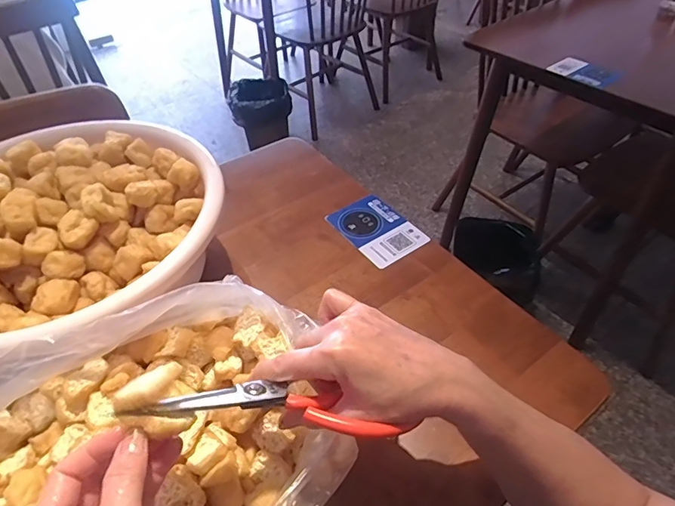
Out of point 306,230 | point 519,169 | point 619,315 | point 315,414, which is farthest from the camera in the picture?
point 519,169

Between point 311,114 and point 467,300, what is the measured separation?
77.11 inches

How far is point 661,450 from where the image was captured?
1118mm

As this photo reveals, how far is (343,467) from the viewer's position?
35.8 centimetres

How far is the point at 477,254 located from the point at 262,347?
1.13 m

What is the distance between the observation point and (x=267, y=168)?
725mm

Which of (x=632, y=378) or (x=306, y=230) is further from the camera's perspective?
(x=632, y=378)

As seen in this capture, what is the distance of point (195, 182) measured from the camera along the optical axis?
1.691 ft

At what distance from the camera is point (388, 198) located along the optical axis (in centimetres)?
190.4

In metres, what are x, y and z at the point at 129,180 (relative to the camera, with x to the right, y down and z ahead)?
(-0.241, -0.084, 0.513)

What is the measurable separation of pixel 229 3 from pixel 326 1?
0.74 meters

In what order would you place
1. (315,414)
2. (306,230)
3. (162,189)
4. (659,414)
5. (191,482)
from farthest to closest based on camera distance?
(659,414), (306,230), (162,189), (191,482), (315,414)

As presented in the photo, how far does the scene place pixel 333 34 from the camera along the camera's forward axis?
213.1 cm

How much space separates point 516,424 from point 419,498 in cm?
12.0

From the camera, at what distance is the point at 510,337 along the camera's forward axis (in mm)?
479

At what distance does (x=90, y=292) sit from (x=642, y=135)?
1.33 meters

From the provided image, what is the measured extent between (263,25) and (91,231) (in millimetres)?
2040

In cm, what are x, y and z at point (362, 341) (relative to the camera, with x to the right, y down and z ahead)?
(1.7, 6.0, 29.9)

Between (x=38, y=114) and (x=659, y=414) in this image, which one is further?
(x=659, y=414)

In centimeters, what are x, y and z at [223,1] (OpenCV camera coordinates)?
(-64.2, -141.0, 248.9)

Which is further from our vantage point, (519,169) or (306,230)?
(519,169)

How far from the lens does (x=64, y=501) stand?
0.25 metres

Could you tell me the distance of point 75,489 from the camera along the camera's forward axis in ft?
0.84
